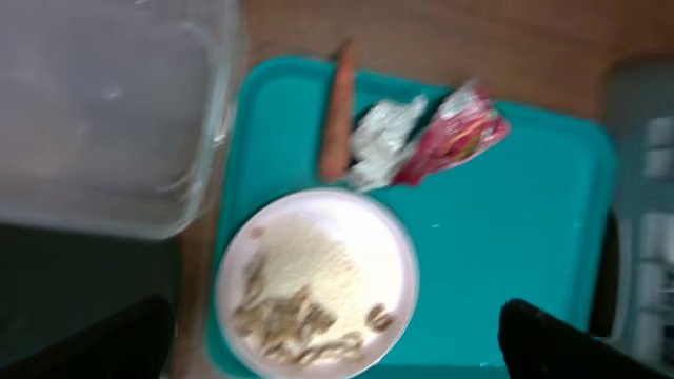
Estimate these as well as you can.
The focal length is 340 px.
Operator: Determine whether the carrot or pixel [590, 328] is closer to the camera. It may not be in the frame, in which case answer absent.
Robot: The carrot.
Operator: Give the depth of pixel [422, 359] relative to the camera. Roughly is fine. Don't use digits.
Robot: Thirty-seven centimetres.
Operator: quick q: the plate under 20 centimetres from the cam? Reply YES or NO. It may not be in the frame, in which case answer absent.
Robot: NO.
Operator: In this image, is pixel [587, 66] over 59 centimetres away from the camera? Reply YES or NO.
Robot: NO.
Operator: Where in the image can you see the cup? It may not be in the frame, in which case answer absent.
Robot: absent
